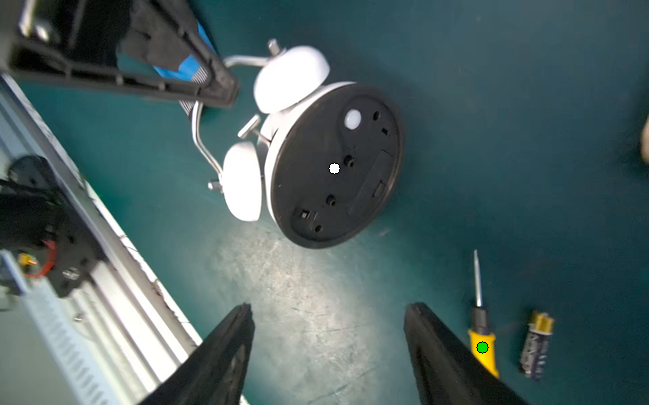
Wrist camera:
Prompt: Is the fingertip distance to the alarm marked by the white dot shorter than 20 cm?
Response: Yep

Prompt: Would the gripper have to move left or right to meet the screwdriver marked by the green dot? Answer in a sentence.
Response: To center on the screwdriver marked by the green dot, the arm must translate right.

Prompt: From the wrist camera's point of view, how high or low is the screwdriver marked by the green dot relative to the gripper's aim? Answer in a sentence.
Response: The TCP, moving up or down in the tool frame to center on the screwdriver marked by the green dot, needs to go 11 cm down.

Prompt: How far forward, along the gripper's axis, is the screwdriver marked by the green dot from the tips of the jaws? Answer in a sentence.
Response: Only counting the approach direction, the screwdriver marked by the green dot is forward of the fingertip plane by 6 cm.

